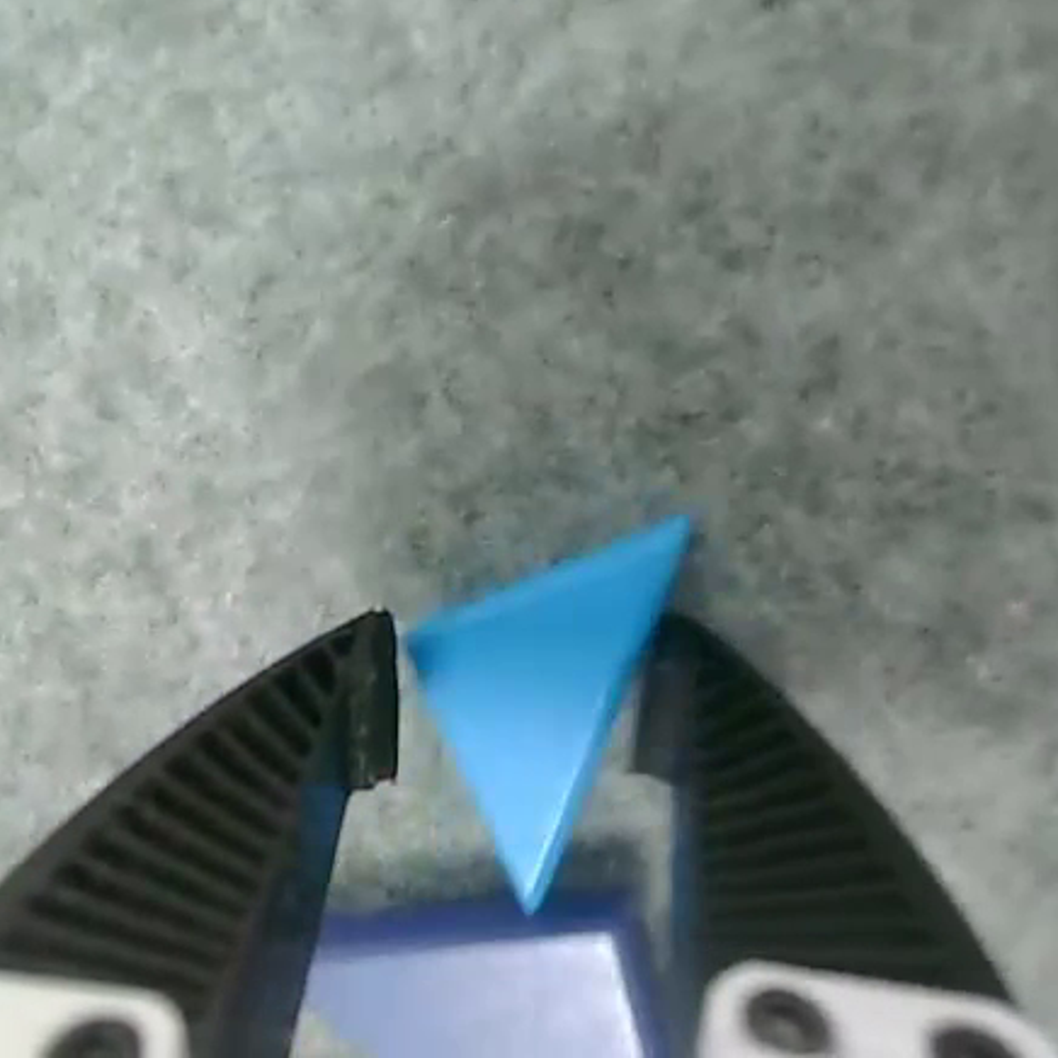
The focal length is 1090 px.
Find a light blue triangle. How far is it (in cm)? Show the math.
Pixel: (535, 707)
Edges: (412, 633), (612, 715)
Apparent size = √((612 − 412)² + (715 − 633)²) = 216 px
Physical size ≈ 2.3 cm
Distance = focal length × physical size ÷ apparent size = 1090 × 2.3 ÷ 216 = 11.6 cm
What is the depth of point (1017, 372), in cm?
10.8
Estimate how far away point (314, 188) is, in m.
0.123
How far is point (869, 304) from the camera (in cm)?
11.0
